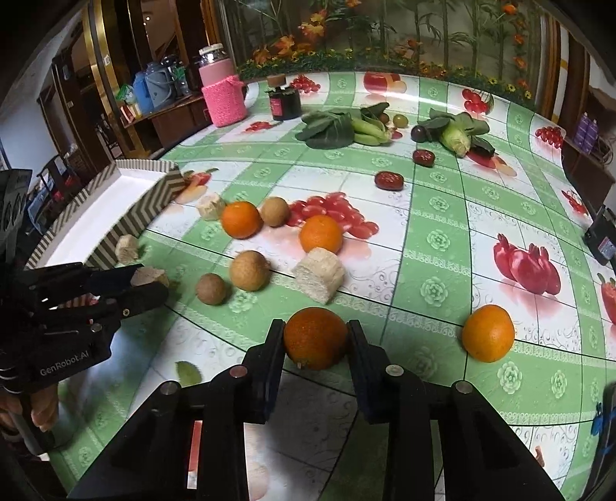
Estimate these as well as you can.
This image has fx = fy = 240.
[request] Distance between the surface at column 232, row 75 and the surface at column 370, row 181 please
Use centimeters. Leave out the unit.
[reply] 37.4
[request] How big is the depth gap between the surface at column 287, row 101 and the surface at column 359, row 201 (centimeters)? Leave out the unit.
[reply] 13.8
[request] what is distance of the surface at column 230, row 301 to the camera
Use centimeters. Leave out the unit.
[reply] 15.7
[request] At what distance from the camera does the surface at column 152, row 283 appear (centimeters)? Leave out the unit.
[reply] 13.7
